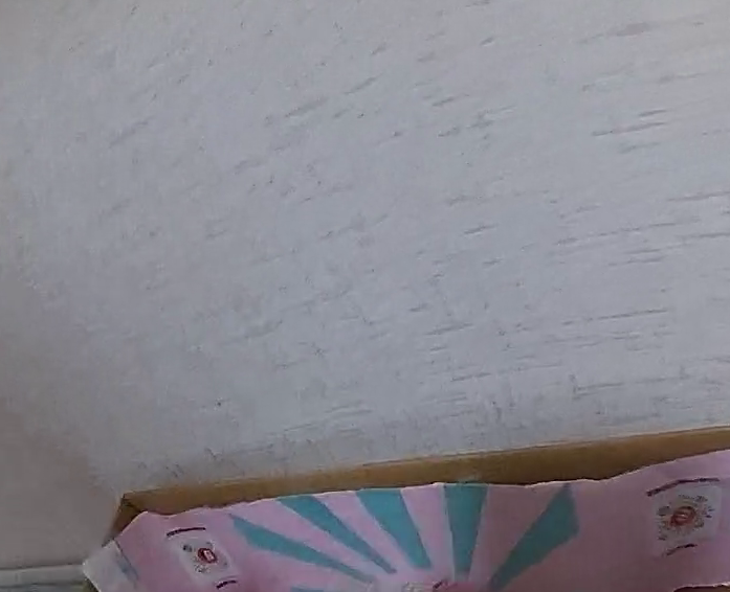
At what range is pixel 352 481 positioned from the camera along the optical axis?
251 millimetres

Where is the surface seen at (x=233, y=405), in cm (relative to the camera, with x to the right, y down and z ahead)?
(-5.8, 4.6, 27.6)

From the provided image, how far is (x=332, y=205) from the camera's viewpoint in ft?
0.72

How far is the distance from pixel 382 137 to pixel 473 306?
7.1cm

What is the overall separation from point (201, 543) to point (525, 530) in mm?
160

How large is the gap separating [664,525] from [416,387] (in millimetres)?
112

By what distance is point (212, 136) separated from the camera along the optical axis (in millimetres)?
211

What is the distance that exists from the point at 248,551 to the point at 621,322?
0.20 metres

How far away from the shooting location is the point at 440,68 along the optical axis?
0.19 m

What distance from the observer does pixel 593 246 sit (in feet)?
0.69

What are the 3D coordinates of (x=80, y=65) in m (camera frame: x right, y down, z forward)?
(-0.098, -0.085, 0.199)

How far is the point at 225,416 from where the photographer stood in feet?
0.92

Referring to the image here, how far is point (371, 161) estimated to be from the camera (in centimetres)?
20.9

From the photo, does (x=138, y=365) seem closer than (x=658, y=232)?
No

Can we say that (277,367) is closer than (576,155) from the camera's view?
No

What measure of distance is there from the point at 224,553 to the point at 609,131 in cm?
25.0

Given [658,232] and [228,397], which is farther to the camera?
[228,397]

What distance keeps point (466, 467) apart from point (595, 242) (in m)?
0.10

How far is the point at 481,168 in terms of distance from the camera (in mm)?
204

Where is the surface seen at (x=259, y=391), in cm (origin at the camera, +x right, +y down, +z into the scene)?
(-4.5, 3.9, 27.0)

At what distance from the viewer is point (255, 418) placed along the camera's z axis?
27.7cm
